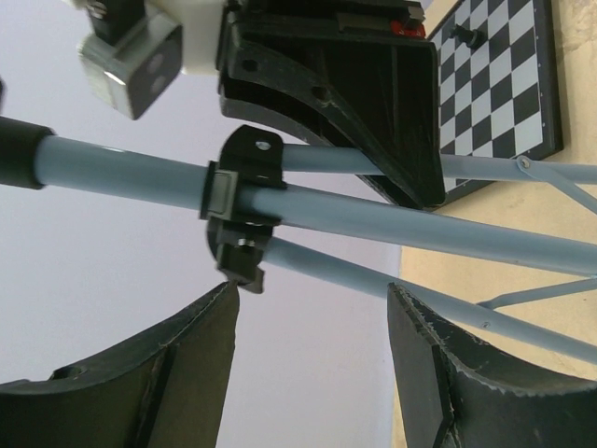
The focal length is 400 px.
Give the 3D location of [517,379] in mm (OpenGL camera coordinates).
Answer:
(36, -26, -63)

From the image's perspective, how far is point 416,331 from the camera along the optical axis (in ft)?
0.317

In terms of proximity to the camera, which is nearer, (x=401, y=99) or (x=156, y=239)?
(x=401, y=99)

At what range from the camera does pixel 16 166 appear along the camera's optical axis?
15.1 centimetres

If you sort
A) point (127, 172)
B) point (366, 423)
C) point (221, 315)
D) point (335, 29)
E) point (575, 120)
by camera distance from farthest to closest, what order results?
1. point (366, 423)
2. point (575, 120)
3. point (335, 29)
4. point (127, 172)
5. point (221, 315)

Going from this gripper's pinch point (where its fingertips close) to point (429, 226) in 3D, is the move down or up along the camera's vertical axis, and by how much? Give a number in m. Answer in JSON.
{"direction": "up", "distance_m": 0.025}

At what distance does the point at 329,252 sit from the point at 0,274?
46.2cm

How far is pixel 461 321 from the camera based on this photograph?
0.226 metres

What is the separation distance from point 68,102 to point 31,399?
0.679m

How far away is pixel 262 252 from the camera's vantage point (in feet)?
0.569

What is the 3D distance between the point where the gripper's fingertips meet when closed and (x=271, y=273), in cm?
50.4

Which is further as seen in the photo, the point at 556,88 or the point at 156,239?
the point at 156,239

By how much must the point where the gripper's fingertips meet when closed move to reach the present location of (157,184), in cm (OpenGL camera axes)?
(-6.1, 4.1, -1.5)

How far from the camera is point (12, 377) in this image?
54.0 cm

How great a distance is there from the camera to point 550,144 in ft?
1.210

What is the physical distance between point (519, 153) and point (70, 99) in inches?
24.45

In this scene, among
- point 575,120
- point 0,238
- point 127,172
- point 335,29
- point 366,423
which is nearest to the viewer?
point 127,172

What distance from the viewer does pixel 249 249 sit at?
0.164 metres

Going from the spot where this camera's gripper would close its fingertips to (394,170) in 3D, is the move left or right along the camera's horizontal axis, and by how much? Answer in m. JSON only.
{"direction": "right", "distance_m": 0.042}

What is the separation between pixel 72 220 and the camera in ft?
1.951

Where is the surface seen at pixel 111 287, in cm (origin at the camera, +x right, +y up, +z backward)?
(-26.3, -9.1, -58.9)

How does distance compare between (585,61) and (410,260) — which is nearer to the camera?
(585,61)

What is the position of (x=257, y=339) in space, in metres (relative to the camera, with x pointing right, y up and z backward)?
(-0.060, -0.176, -0.620)

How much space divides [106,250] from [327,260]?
1.619 feet

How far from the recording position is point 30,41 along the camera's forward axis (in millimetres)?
623

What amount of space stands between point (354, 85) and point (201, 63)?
8.3 centimetres

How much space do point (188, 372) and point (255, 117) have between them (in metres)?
0.156
